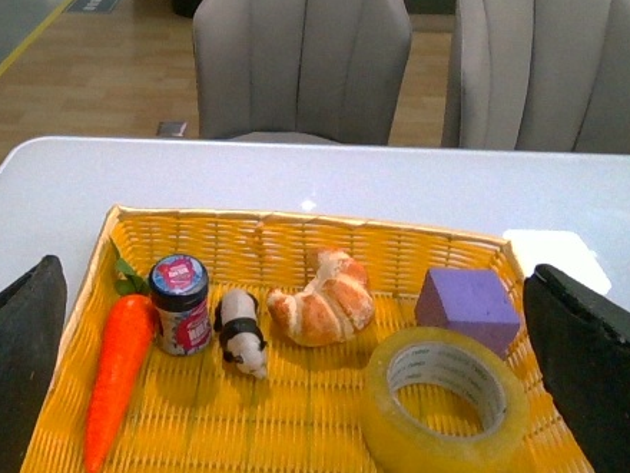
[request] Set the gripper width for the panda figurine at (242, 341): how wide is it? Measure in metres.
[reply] Approximately 0.035 m.
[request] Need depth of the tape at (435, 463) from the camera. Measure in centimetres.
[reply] Approximately 37.2 cm.
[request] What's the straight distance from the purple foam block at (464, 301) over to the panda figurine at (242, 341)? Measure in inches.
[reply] Approximately 7.2 in.
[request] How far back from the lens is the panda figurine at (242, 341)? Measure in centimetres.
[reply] Approximately 45.4 cm.
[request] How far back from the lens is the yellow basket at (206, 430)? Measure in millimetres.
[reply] Approximately 431 mm.
